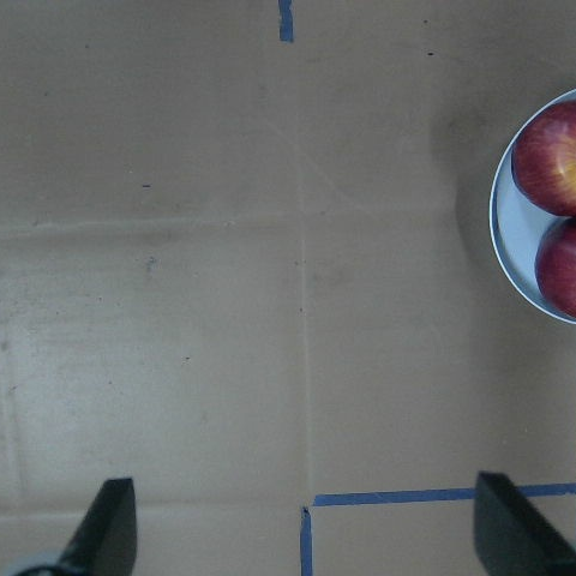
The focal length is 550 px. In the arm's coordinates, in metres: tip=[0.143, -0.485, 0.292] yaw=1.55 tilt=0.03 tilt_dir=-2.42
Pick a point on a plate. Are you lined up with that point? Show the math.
Plate: pixel (520, 222)
Going straight down, the gripper lands at: (283, 333)
Offset right in the image ~ 0.185 m
Offset up in the image ~ 0.086 m
Image right, in the arm's axes = (cos(yaw), sin(yaw)) = (cos(1.55), sin(1.55)) = (0.021, 1.000)
Image up, in the arm's axes = (-sin(yaw), cos(yaw)) = (-1.000, 0.021)
Move = offset right * image right + offset up * image up = 0.185 * (0.021, 1.000) + 0.086 * (-1.000, 0.021) = (-0.082, 0.187) m
New position = tip + move = (0.143, -0.485) + (-0.082, 0.187) = (0.061, -0.298) m
Length of the move = sqrt((-0.082)**2 + 0.187**2) = 0.204 m
Lined up (within 0.02 m)? 0.204 >= 0.02, so no
